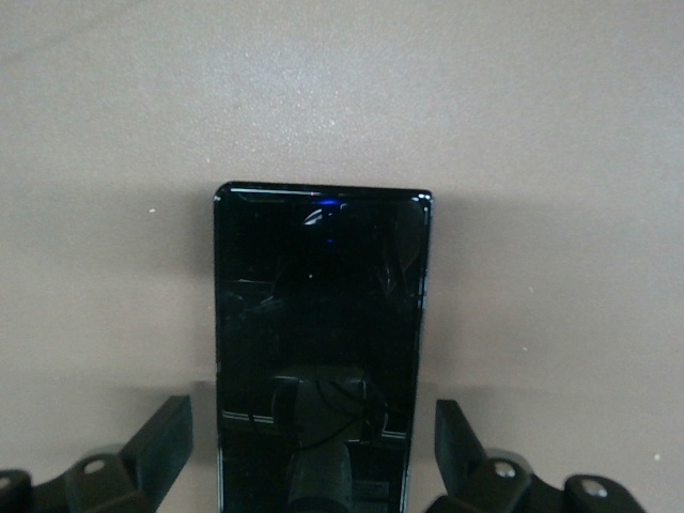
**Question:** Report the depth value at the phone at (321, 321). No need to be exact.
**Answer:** 14 centimetres.

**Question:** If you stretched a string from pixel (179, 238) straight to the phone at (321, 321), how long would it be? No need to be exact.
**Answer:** 6 centimetres.

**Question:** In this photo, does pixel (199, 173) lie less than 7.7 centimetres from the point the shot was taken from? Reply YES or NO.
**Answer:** NO.

